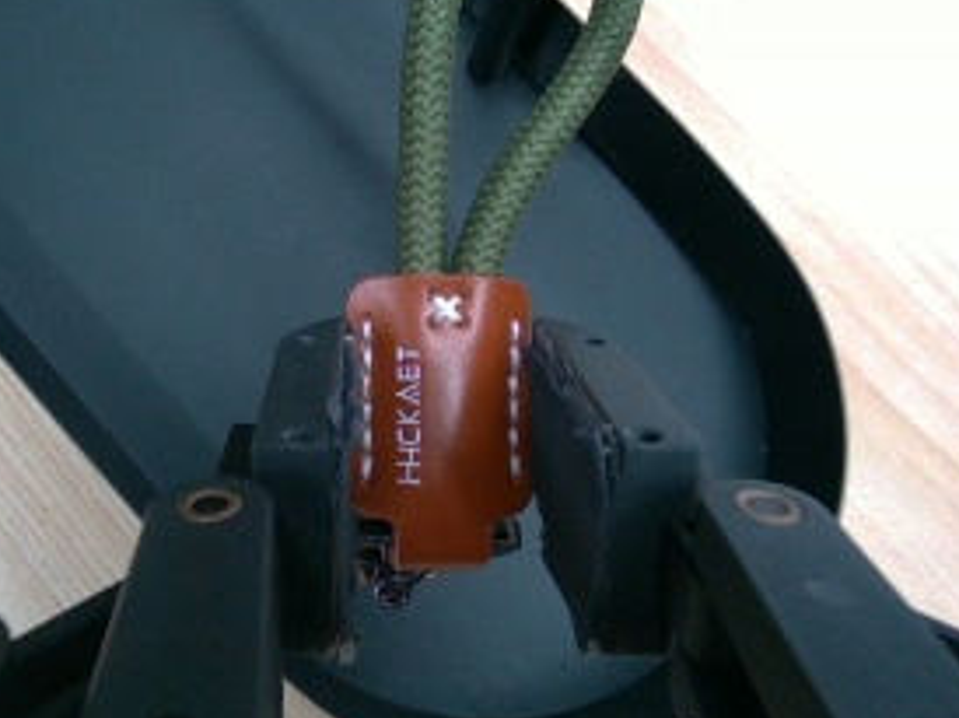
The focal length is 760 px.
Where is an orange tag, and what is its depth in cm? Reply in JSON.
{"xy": [442, 327], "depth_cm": 9.7}
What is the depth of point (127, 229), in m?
0.199
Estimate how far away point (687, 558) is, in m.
0.073
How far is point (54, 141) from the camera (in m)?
0.201
